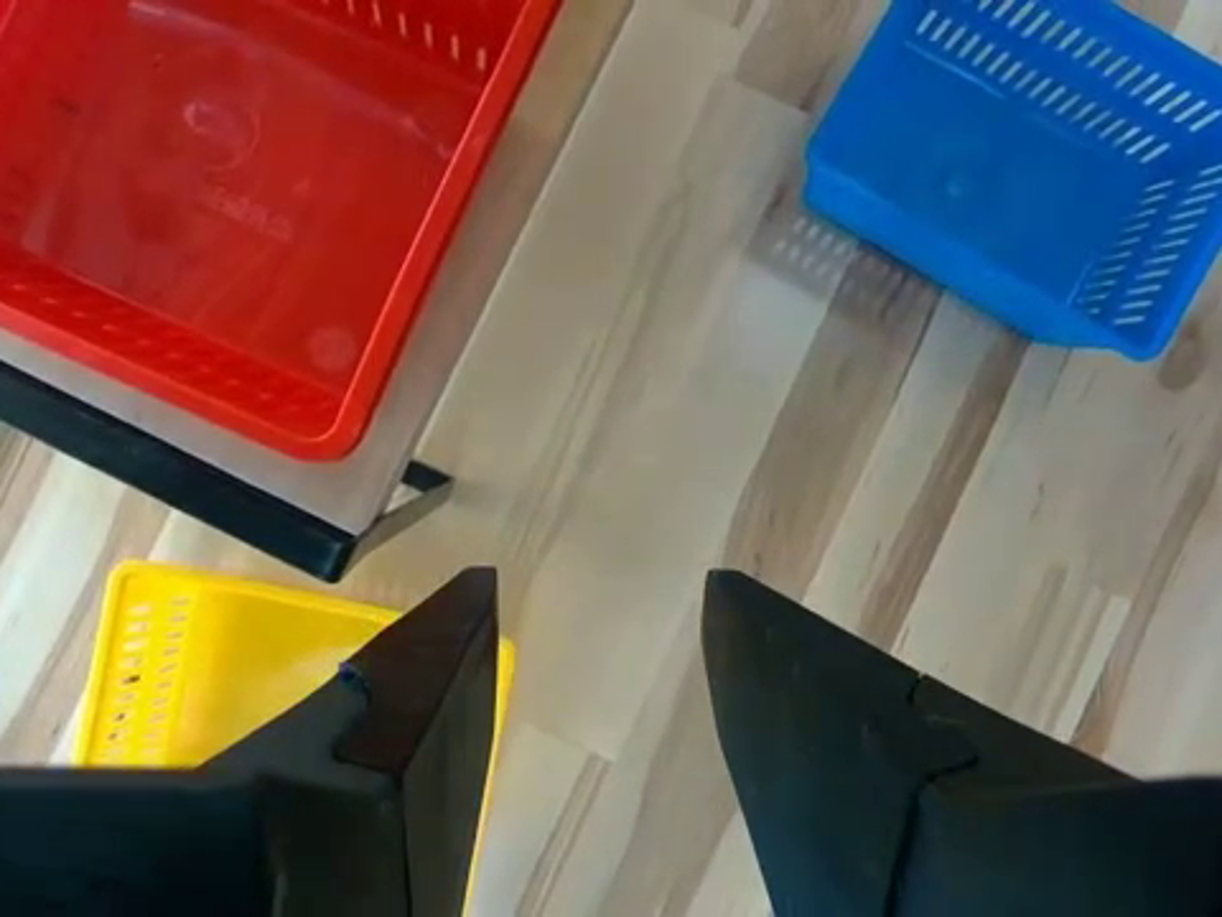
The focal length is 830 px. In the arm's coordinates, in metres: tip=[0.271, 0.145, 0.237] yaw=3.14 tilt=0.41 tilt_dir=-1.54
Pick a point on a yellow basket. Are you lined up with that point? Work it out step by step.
Yellow basket: at (220, 648)
Where the gripper would land: (574, 546)
Gap right in the image ~ -0.156 m
Gap up in the image ~ -0.044 m
Image right, in the arm's axes = (cos(yaw), sin(yaw)) = (cos(3.14), sin(3.14)) = (-1.000, 0.002)
Image up, in the arm's axes = (-sin(yaw), cos(yaw)) = (-0.002, -1.000)
Move = gap right * image right + gap up * image up = -0.156 * (-1.000, 0.002) + (-0.044) * (-0.002, -1.000) = (0.156, 0.044) m
New position = tip + move = (0.271, 0.145) + (0.156, 0.044) = (0.427, 0.189) m
Distance to move = sqrt(0.156**2 + 0.044**2) = 0.162 m
Lined up (within 0.02 m)? 0.162 >= 0.02, so no
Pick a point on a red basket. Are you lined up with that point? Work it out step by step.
Red basket: at (164, 177)
Where the gripper would land: (574, 546)
Gap right in the image ~ -0.111 m
Gap up in the image ~ 0.103 m
Image right, in the arm's axes = (cos(yaw), sin(yaw)) = (cos(3.14), sin(3.14)) = (-1.000, 0.002)
Image up, in the arm's axes = (-sin(yaw), cos(yaw)) = (-0.002, -1.000)
Move = gap right * image right + gap up * image up = -0.111 * (-1.000, 0.002) + 0.103 * (-0.002, -1.000) = (0.111, -0.103) m
New position = tip + move = (0.271, 0.145) + (0.111, -0.103) = (0.382, 0.042) m
Distance to move = sqrt(0.111**2 + (-0.103)**2) = 0.151 m
Lined up (within 0.02 m)? 0.151 >= 0.02, so no
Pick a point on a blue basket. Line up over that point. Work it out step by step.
Blue basket: at (1039, 154)
Where the gripper would land: (574, 546)
Gap right in the image ~ 0.211 m
Gap up in the image ~ 0.174 m
Image right, in the arm's axes = (cos(yaw), sin(yaw)) = (cos(3.14), sin(3.14)) = (-1.000, 0.002)
Image up, in the arm's axes = (-sin(yaw), cos(yaw)) = (-0.002, -1.000)
Move = gap right * image right + gap up * image up = 0.211 * (-1.000, 0.002) + 0.174 * (-0.002, -1.000) = (-0.211, -0.174) m
New position = tip + move = (0.271, 0.145) + (-0.211, -0.174) = (0.060, -0.029) m
Distance to move = sqrt((-0.211)**2 + (-0.174)**2) = 0.273 m
Lined up before the move (within 0.02 m)? 0.273 >= 0.02, so no
